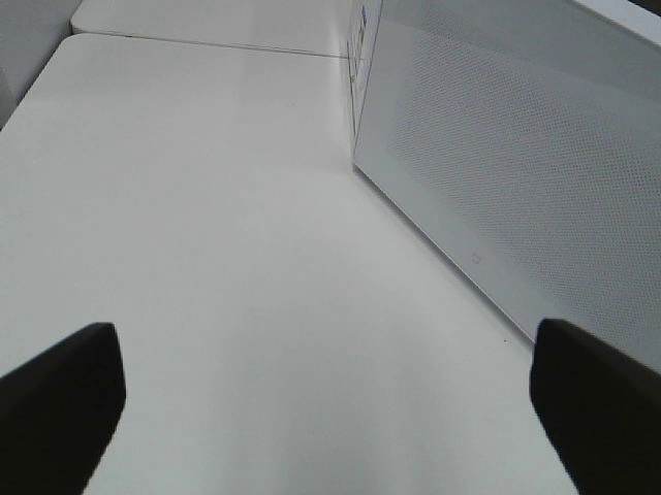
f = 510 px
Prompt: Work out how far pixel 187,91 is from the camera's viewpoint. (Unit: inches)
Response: 24.7 inches.

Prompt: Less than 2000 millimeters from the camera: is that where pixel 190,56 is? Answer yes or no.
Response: Yes.

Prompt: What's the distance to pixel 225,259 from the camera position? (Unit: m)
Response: 0.450 meters.

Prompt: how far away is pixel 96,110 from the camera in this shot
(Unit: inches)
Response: 23.0 inches.

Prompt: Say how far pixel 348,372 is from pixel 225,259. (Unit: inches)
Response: 5.9 inches.

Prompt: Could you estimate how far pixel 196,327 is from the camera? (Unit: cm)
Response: 40.0 centimeters.

